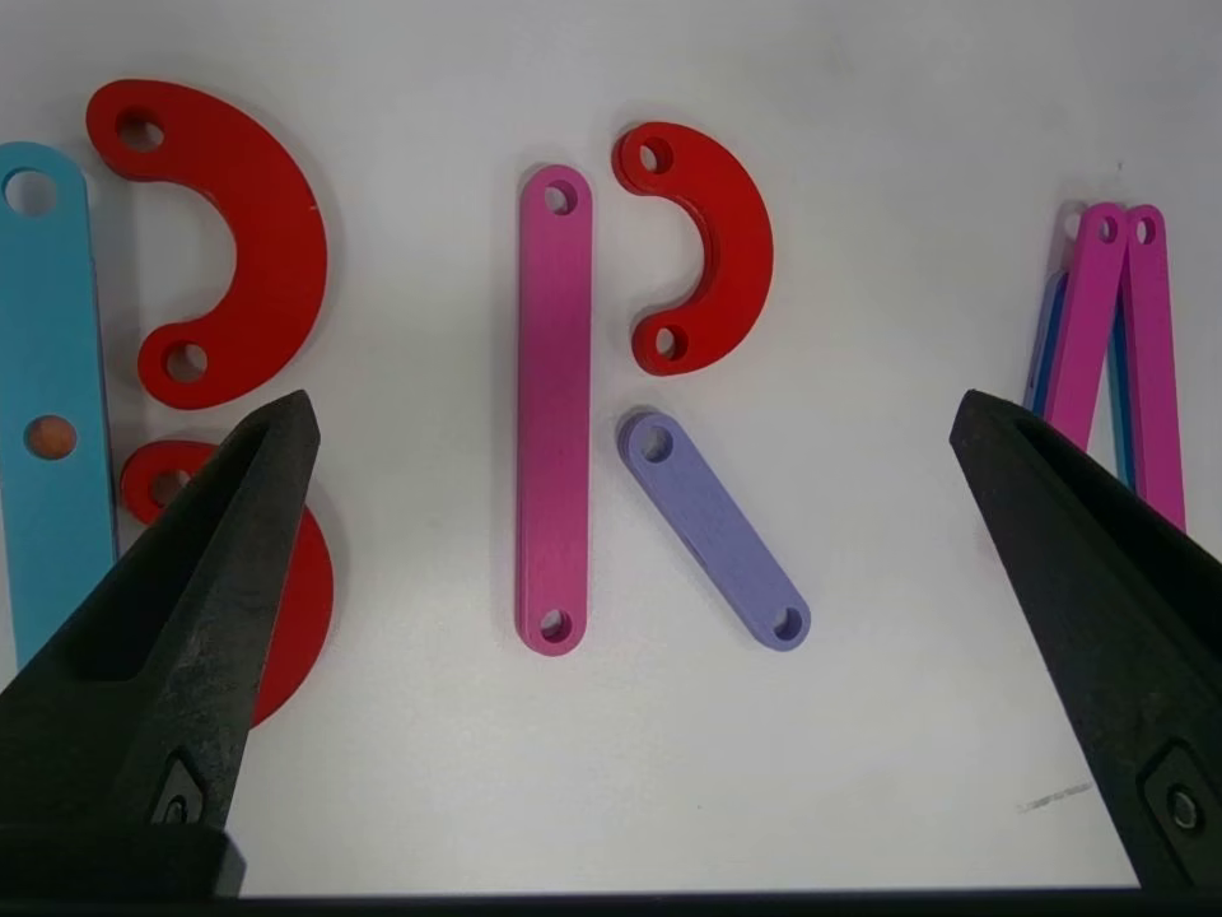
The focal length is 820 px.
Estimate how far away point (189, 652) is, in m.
0.077
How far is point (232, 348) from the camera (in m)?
0.188
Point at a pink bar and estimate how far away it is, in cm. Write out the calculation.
Position in the image: (554, 231)
Edges: (551, 655), (556, 166)
Apparent span = √((556 − 551)² + (655 − 166)²) = 489 px
Actual span ≈ 13.0 cm
Depth = focal length × actual span ÷ apparent span = 820 × 13.0 ÷ 489 = 21.8 cm
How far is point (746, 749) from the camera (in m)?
0.253
